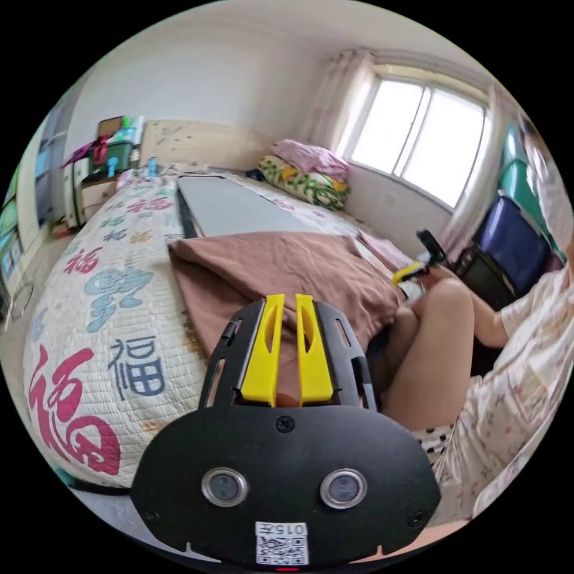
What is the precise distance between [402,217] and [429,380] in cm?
192.3

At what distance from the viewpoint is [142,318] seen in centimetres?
25.3

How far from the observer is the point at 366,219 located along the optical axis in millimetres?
1912

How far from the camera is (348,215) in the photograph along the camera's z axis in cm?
197.6

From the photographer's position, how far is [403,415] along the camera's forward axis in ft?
0.962

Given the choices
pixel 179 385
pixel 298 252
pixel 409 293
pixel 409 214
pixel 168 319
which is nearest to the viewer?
pixel 179 385

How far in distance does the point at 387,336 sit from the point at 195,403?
54.0cm

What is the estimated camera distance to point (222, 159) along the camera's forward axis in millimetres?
1959

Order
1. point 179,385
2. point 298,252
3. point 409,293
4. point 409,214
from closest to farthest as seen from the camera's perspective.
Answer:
1. point 179,385
2. point 298,252
3. point 409,293
4. point 409,214

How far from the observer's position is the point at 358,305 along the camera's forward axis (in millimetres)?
453

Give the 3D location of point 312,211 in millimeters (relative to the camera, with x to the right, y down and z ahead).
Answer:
(192, -728, 1395)

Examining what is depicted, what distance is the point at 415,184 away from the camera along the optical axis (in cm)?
148.0

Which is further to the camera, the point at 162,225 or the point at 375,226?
the point at 375,226

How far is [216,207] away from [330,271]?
2.154ft

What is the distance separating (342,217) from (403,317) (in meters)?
1.538

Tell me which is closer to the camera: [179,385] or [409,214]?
[179,385]

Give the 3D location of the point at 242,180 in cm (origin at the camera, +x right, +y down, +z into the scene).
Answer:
(-58.3, -134.1, 170.4)

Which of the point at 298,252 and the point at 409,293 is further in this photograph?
the point at 409,293

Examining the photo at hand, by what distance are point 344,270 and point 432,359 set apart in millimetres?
391

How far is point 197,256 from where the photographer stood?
370 millimetres

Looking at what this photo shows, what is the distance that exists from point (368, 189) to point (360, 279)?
1.902 meters

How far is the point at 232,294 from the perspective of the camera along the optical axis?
0.366m

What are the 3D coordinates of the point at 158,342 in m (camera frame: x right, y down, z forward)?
(-0.236, 0.089, 0.235)
